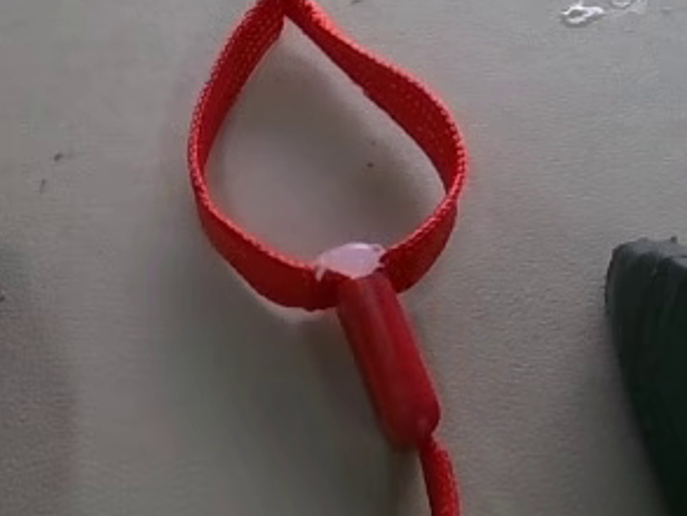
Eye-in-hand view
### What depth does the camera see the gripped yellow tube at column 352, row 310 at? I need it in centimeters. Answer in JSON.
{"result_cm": null}

### depth of the red keychain at column 327, row 160
I need it in centimeters. Answer in JSON.
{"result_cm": 11.7}

